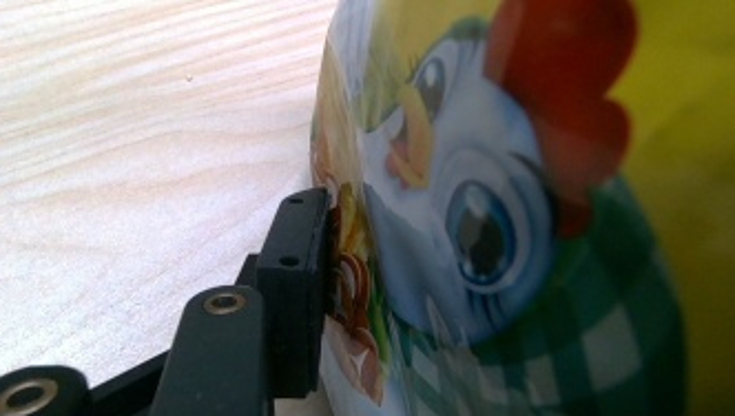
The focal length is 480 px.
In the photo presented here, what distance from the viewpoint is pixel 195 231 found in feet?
0.423

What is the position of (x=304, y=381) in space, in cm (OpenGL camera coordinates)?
(-1.0, -2.8, -7.7)

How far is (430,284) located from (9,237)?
10.8cm

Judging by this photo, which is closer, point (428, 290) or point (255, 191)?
point (428, 290)

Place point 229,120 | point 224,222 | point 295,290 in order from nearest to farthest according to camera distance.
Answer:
point 295,290, point 224,222, point 229,120

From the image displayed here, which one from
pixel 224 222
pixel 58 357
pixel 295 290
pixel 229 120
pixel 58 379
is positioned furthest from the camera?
pixel 229 120

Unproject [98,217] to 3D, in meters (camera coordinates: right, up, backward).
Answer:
(-0.070, -0.003, -0.124)

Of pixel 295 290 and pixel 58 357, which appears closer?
pixel 295 290

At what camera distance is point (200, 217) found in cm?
13.2

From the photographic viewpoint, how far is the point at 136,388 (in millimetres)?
64

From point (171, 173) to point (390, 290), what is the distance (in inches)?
3.59

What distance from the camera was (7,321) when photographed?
0.104 meters

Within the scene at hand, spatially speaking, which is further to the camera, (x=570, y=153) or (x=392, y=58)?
(x=392, y=58)

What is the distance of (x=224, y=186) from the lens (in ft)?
0.459

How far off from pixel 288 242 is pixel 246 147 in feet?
0.252

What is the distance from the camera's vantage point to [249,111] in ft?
0.525

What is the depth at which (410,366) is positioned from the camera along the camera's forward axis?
0.069 m

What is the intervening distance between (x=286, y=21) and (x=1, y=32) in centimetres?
9.5

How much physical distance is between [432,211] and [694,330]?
31 mm

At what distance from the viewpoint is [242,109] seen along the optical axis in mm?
160

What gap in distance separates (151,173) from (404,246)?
3.79 inches

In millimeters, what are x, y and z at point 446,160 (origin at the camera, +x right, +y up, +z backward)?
(9, 6, -58)

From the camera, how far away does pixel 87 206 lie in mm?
125
